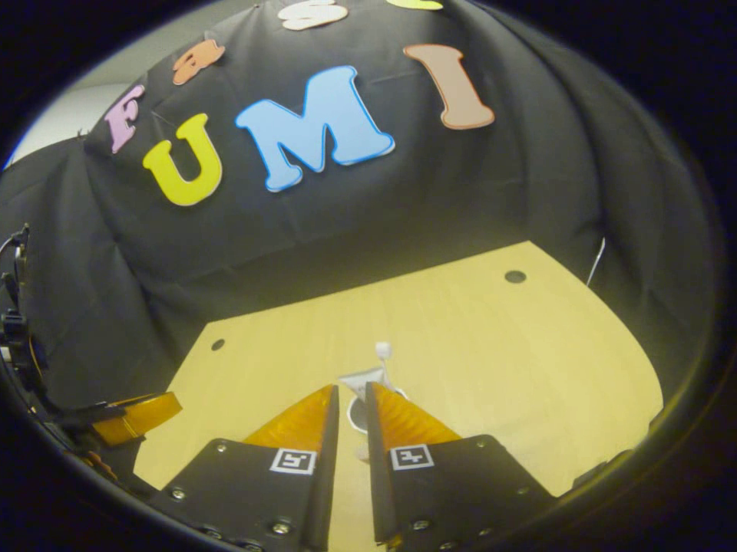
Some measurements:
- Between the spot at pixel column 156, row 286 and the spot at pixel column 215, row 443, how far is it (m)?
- I get 1.07 meters.
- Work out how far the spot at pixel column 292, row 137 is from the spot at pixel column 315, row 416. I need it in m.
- I get 0.63 meters.
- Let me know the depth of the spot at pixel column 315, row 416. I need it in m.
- 0.10 meters or so.
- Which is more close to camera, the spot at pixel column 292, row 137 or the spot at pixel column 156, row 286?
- The spot at pixel column 292, row 137 sits closer.
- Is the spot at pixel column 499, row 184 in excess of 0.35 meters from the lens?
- yes
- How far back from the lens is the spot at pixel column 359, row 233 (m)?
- Looks like 0.67 meters.
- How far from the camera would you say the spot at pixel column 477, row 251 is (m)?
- Somewhere near 0.69 meters.
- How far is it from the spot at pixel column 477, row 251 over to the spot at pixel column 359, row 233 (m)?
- Approximately 0.34 meters.
